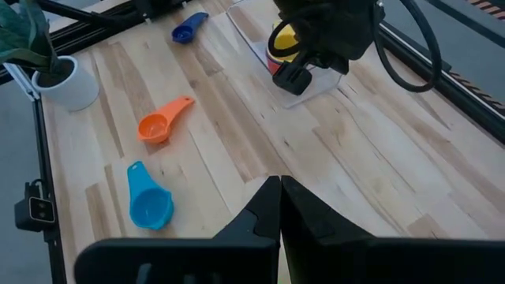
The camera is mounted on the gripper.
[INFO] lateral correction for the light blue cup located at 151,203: Left
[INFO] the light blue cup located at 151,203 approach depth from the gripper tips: 25.8 cm
